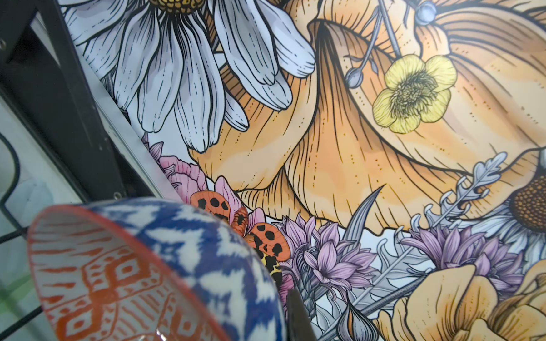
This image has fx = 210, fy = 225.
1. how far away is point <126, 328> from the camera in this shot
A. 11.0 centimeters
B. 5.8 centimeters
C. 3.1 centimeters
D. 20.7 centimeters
A
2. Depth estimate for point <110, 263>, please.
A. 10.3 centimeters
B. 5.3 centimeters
A
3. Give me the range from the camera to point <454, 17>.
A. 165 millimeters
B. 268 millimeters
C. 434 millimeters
A
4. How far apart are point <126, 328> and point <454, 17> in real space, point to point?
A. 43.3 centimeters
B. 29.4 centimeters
B
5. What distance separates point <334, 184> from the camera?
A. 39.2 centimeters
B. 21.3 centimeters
B
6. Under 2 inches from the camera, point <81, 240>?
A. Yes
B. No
B
